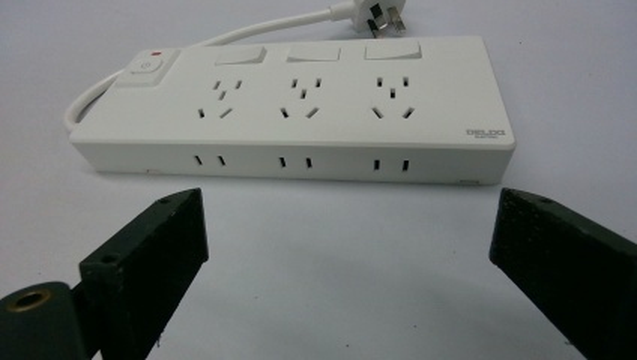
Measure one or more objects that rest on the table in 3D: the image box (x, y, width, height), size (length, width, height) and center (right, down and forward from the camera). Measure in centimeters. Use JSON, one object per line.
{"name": "white power strip", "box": [71, 38, 444, 146], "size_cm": [20.6, 8.3, 2.7], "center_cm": [-1.7, -4.0, 17.7]}

